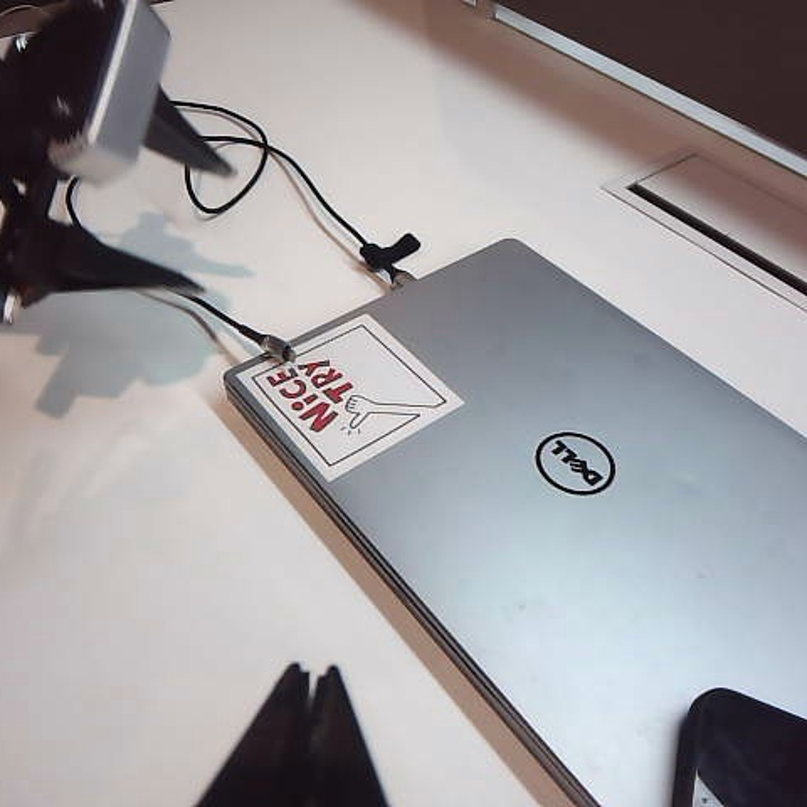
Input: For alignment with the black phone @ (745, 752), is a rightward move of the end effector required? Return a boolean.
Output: True
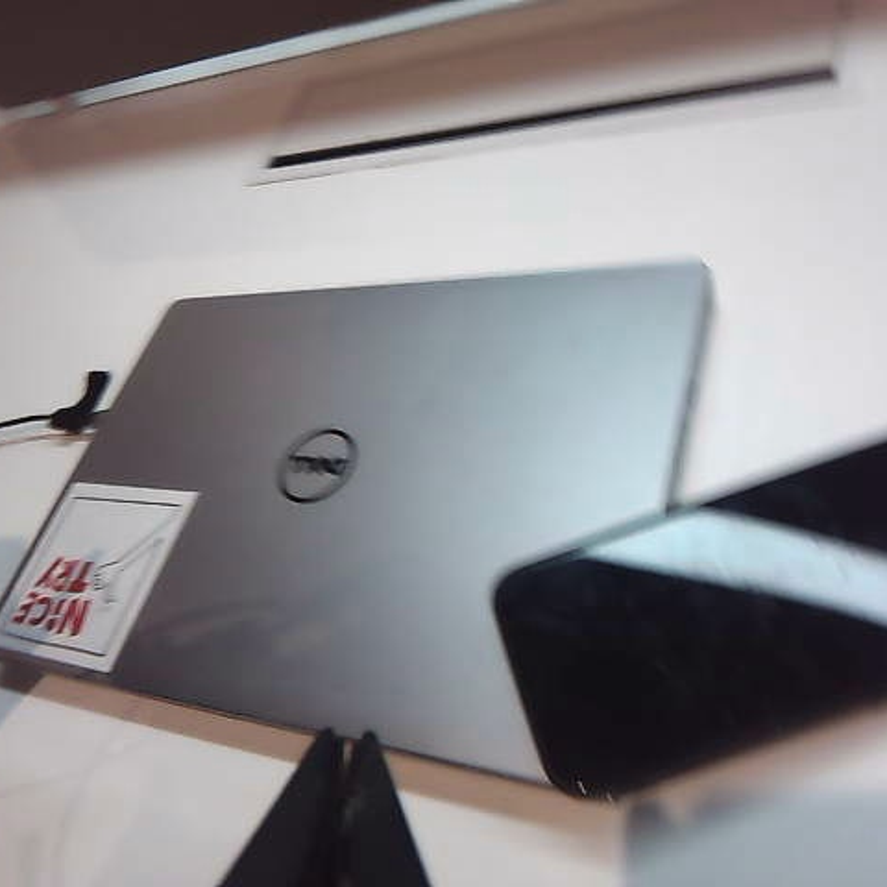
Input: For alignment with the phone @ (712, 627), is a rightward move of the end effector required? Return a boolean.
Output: True
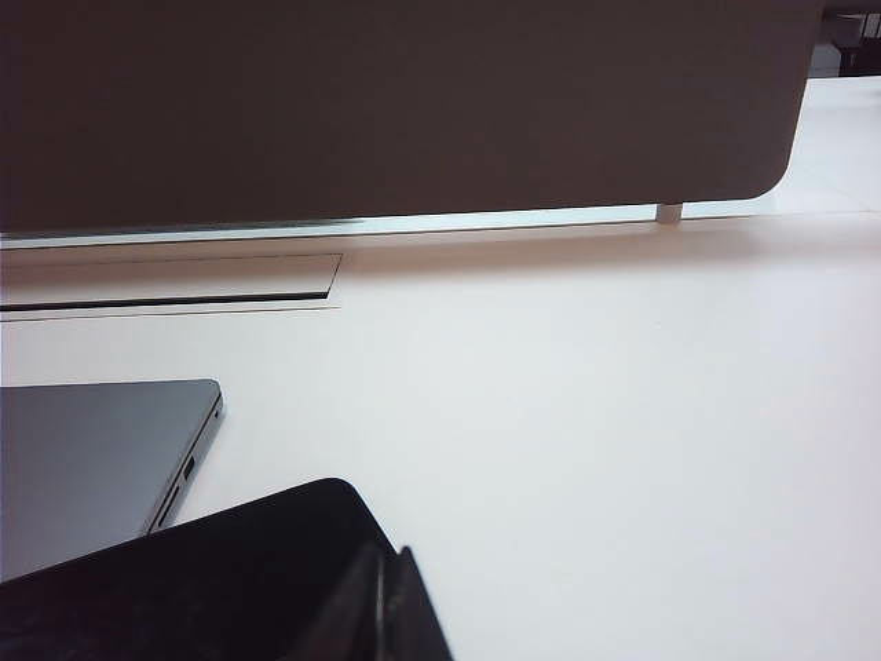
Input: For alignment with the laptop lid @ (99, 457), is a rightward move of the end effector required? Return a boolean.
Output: False
